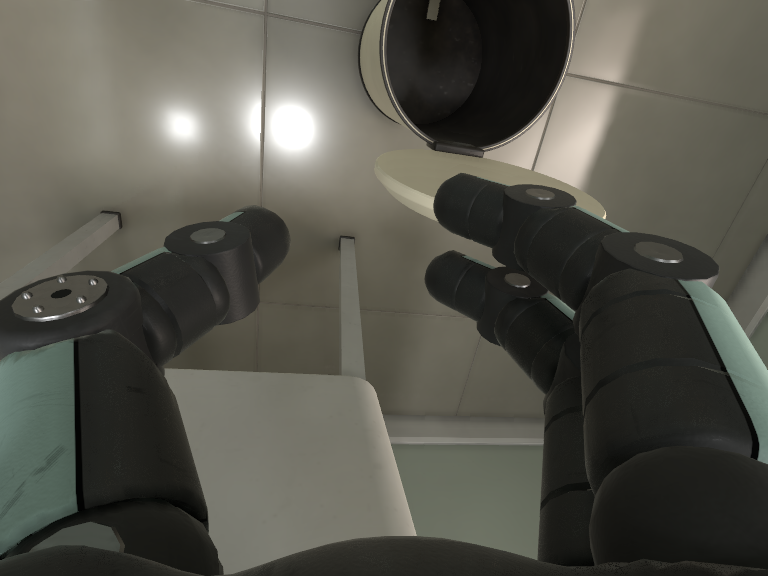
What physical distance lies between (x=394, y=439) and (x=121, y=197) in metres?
0.90

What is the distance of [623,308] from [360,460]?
0.34m

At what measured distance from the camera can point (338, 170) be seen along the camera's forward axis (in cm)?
88.6

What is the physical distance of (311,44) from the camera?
30.46 inches

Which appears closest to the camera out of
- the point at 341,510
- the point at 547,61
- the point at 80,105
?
the point at 341,510

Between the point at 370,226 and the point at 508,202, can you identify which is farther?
the point at 370,226

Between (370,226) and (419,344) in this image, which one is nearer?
(370,226)

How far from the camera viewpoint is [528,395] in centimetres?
127.6

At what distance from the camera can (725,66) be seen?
893 millimetres

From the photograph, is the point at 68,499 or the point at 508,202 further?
the point at 508,202

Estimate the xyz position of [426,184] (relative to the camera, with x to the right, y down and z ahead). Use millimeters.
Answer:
(41, -99, 389)

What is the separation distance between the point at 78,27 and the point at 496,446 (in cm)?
136.2

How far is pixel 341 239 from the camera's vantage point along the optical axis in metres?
0.94

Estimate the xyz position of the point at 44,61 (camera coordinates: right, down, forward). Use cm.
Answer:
(-60.8, -40.6, 73.1)

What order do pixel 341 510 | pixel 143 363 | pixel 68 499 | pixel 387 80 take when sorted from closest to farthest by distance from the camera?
pixel 68 499 < pixel 143 363 < pixel 341 510 < pixel 387 80

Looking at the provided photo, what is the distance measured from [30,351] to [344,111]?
847mm

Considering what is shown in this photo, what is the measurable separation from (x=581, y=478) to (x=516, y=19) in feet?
2.39

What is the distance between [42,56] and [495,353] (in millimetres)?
1198

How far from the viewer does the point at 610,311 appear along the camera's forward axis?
76 mm

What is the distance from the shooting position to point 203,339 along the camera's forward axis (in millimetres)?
1032

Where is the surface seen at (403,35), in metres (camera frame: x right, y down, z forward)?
(0.036, -0.472, 0.762)

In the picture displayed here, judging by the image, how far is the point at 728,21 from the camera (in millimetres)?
852

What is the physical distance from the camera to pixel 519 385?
1.25 m
